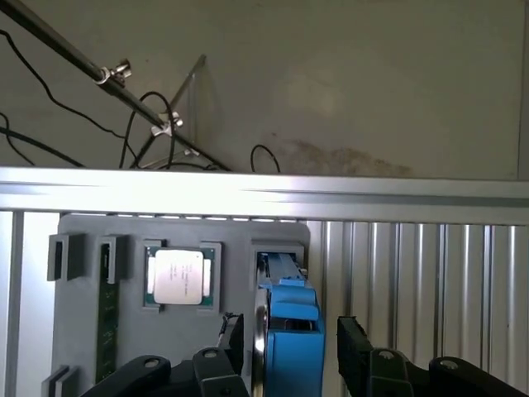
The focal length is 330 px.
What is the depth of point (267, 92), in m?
1.119
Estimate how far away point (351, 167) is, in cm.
112.0
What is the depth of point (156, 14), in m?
1.126
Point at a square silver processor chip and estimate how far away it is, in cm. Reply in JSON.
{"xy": [178, 273], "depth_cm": 25.0}
